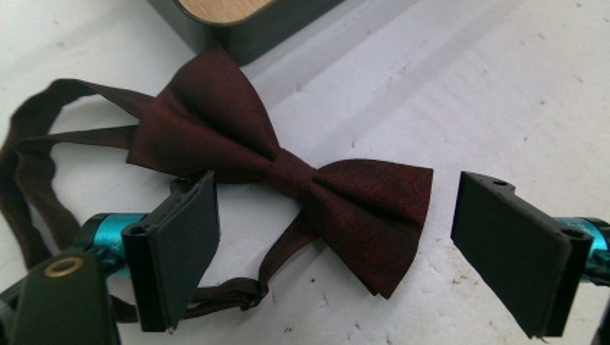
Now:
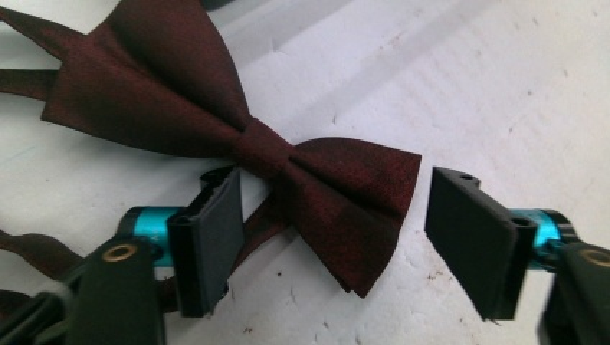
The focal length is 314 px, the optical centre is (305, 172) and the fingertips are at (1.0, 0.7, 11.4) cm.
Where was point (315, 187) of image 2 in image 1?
[336, 202]
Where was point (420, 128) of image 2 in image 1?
[433, 145]
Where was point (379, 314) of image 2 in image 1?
[406, 316]
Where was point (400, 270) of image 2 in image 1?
[424, 276]
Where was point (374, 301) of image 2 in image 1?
[401, 304]
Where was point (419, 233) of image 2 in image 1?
[440, 241]
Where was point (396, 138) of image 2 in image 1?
[411, 156]
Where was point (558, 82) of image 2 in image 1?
[573, 89]
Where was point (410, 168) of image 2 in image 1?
[423, 182]
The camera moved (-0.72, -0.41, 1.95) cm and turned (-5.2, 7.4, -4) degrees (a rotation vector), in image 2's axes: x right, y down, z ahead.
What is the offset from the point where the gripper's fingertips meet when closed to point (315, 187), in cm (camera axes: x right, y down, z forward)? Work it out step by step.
Match in image 1: (336, 202)
Lens distortion: small
Without the rotation = (336, 202) rotated by (5.2, -7.4, 4) degrees = (294, 174)
Disparity in x = 294 - 315 = -21 px
Pixels from centre = 294 - 305 = -11 px
Depth = (focal length * move right - pixels from centre * move ahead) / disparity = (314 * (-0.72) - (-11) * 1.95) / (-21) = (-226.08 - (-21.45)) / (-21) = -204.63 / (-21) = 9.7 cm
Right of the camera = (x - centre x) * depth / focal length = (315 - 305) * 9.7 / 314 = 0.3 cm
Down from the camera = (y - centre y) * depth / focal length = (187 - 172) * 9.7 / 314 = 0.5 cm
Offset = (right, down, depth) - fingertips = (0.3, 0.5, 9.7) - (1.0, 0.7, 11.4) = (-0.7, -0.2, -1.7) cm
Between the fingers? yes
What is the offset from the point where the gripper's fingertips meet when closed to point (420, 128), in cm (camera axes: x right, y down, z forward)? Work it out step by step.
Match in image 1: (433, 145)
Lens distortion: small
Without the rotation = (433, 145) rotated by (5.2, -7.4, 4) degrees = (391, 125)
Disparity in x = 391 - 420 = -29 px
Pixels from centre = 391 - 305 = 86 px
Depth = (focal length * move right - pixels from centre * move ahead) / disparity = (314 * (-0.72) - 86 * 1.95) / (-29) = (-226.08 - 167.7) / (-29) = -393.78 / (-29) = 13.6 cm
Right of the camera = (x - centre x) * depth / focal length = (420 - 305) * 13.6 / 314 = 5.0 cm
Down from the camera = (y - centre y) * depth / focal length = (128 - 172) * 13.6 / 314 = -1.9 cm
Offset = (right, down, depth) - fingertips = (5.0, -1.9, 13.6) - (1.0, 0.7, 11.4) = (4.0, -2.6, 2.2) cm
Between the fingers? no
